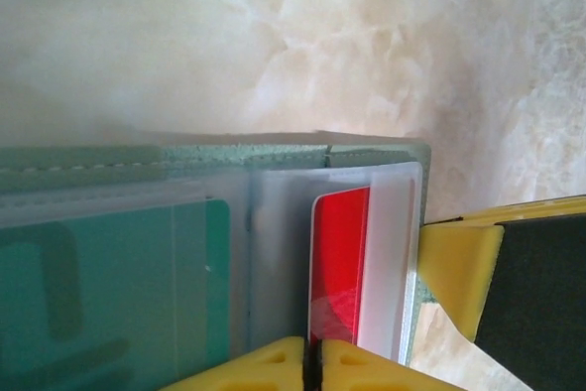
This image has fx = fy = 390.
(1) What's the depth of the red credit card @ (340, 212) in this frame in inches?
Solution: 4 inches
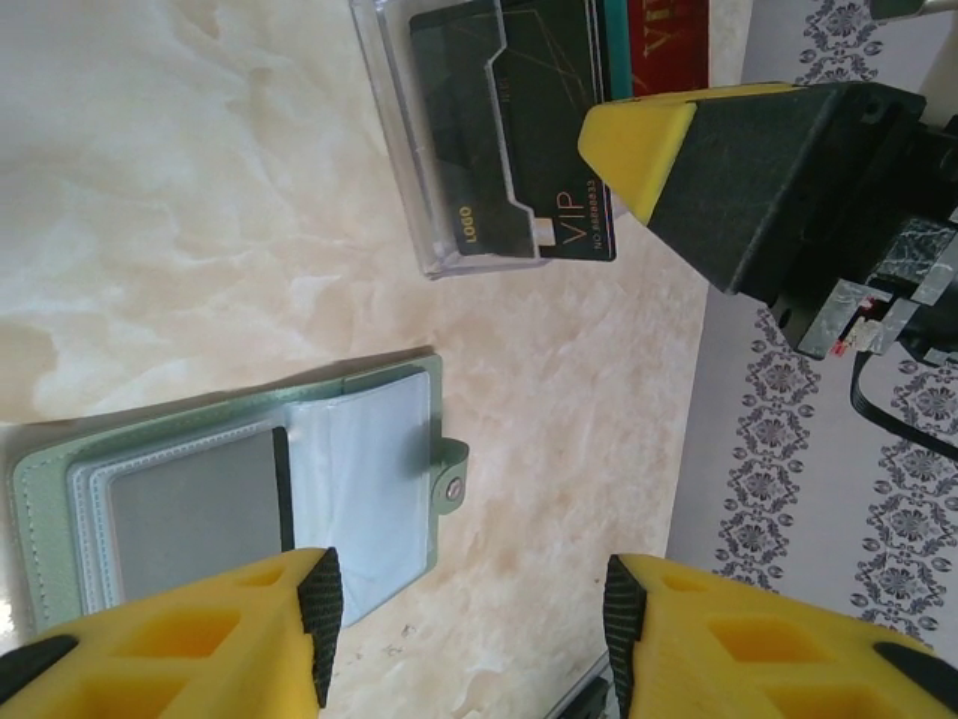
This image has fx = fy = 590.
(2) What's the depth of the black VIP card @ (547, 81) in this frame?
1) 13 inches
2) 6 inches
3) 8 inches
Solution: 3
